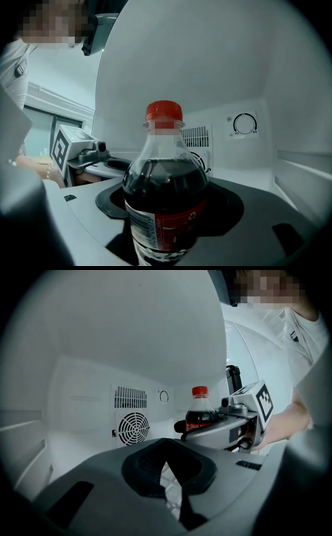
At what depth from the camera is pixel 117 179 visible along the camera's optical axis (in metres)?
0.094

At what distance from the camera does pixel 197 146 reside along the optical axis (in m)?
0.168

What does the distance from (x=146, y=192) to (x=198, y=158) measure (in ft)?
0.423

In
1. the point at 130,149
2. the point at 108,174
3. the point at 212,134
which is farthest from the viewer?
the point at 130,149

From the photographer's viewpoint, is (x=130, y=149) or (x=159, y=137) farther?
(x=130, y=149)

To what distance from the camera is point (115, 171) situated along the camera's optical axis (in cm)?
9.7

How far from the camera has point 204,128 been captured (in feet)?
0.532

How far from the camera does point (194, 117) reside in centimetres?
18.2

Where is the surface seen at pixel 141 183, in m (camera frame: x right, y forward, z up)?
(-0.024, 0.070, -0.049)

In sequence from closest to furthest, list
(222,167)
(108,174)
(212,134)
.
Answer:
1. (108,174)
2. (222,167)
3. (212,134)

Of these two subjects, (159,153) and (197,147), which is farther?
(197,147)

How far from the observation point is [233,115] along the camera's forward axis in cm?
12.0

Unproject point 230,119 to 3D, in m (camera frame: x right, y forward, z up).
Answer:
(0.118, 0.124, 0.026)

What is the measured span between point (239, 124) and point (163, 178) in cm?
14.8

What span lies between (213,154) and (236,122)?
7.3cm

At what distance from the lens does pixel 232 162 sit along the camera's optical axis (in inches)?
4.48

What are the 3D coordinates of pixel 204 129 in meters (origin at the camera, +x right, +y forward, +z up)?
(0.082, 0.161, 0.006)

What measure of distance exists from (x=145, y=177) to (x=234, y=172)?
14.7 cm

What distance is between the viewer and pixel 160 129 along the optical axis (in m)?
0.095

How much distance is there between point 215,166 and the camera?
134 mm

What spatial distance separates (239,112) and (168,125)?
13.1 cm

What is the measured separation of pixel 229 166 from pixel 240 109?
0.343 ft

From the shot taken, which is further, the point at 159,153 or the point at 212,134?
the point at 212,134
